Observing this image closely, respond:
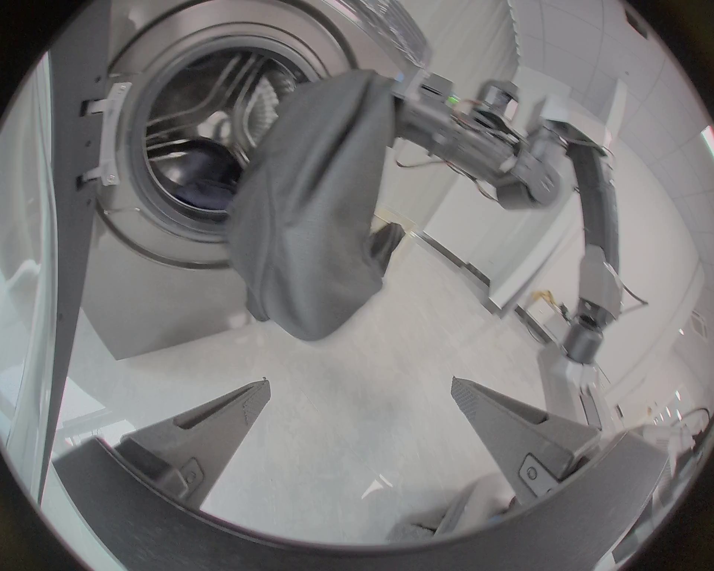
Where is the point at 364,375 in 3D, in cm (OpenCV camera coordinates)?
(2.1, 27.6, 55.3)

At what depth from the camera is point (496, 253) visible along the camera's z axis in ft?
6.795

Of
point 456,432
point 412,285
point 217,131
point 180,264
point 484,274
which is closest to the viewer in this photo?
point 180,264

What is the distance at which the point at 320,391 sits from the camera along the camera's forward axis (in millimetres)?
455

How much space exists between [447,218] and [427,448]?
2390 mm

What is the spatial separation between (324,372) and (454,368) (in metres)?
0.590

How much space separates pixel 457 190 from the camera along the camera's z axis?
203.0 cm

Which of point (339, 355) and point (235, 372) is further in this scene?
point (339, 355)

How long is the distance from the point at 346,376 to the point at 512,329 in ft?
5.803

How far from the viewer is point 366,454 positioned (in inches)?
14.65

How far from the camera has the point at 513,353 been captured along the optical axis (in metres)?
1.132

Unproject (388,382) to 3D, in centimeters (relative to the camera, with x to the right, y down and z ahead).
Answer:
(9.9, 31.1, 57.0)

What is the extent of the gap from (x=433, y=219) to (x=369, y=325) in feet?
6.823

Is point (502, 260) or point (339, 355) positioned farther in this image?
point (502, 260)

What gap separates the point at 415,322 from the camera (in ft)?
2.975

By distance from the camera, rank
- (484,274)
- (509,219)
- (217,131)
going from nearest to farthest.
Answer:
(217,131) < (509,219) < (484,274)

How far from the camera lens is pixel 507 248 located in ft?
6.480

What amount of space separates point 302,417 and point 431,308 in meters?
0.928

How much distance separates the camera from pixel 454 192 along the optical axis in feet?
6.739

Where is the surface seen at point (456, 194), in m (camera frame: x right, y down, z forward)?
(1.199, -1.091, 2.059)

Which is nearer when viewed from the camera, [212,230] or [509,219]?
[212,230]

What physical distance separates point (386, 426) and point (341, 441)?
139mm

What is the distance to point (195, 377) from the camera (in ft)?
1.081
